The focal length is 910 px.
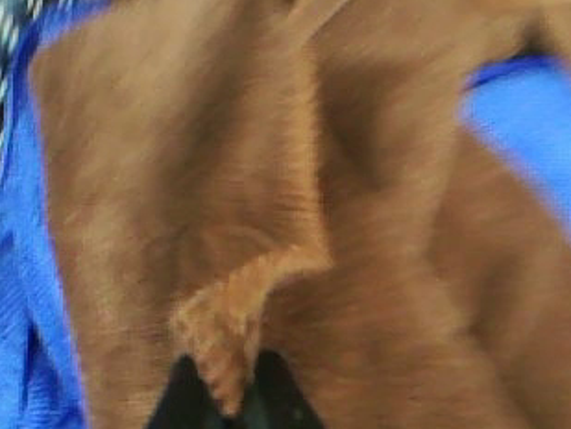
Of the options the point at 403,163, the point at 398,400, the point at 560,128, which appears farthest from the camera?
the point at 560,128

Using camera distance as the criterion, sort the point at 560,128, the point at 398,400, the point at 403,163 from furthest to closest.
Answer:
1. the point at 560,128
2. the point at 403,163
3. the point at 398,400

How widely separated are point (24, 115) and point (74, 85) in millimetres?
26

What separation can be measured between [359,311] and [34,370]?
78 millimetres

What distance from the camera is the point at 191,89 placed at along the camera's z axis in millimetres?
177

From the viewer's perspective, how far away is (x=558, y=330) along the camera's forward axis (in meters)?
0.21

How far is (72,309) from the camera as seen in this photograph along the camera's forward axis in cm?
17.5

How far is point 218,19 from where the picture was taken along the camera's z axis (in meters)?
0.18

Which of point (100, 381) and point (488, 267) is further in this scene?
point (488, 267)

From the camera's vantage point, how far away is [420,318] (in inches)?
7.05

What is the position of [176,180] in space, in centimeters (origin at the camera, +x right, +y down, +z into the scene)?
(-2.1, -0.7, 17.4)

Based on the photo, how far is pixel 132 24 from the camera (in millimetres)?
176

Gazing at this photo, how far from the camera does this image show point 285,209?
17.3cm

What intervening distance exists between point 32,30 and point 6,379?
77 mm

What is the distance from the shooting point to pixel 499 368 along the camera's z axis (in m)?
0.20

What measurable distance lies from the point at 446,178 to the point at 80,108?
84 mm

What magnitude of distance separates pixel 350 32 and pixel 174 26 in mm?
44

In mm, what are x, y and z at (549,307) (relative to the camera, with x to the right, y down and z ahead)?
(58, 20, 208)

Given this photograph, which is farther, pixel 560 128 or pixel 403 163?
pixel 560 128

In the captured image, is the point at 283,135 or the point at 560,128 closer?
the point at 283,135

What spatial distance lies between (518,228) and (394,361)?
0.05 metres

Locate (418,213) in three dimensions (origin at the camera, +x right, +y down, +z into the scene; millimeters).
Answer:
(28, 0, 193)

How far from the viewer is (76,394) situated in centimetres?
19.9
